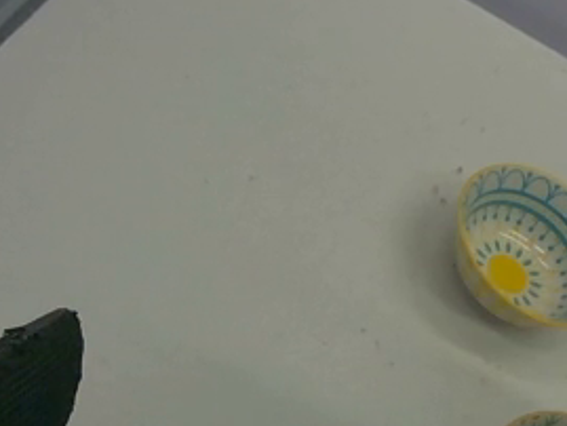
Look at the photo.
From where the picture was taken, the spot at (291, 211) is about 53.8 cm away.
The spot at (329, 256) lies at roughly 52.7 cm from the camera.
From where the picture was taken, the spot at (357, 363) is about 48.7 cm away.
